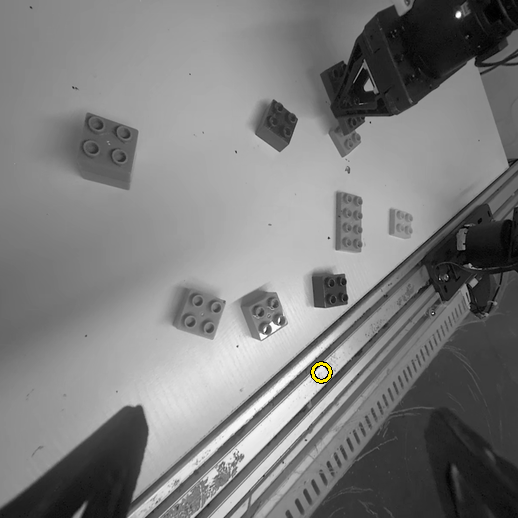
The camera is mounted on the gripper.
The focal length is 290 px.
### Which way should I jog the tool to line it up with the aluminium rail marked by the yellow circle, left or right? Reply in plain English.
I'm going with right.

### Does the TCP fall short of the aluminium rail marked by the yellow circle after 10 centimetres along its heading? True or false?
True

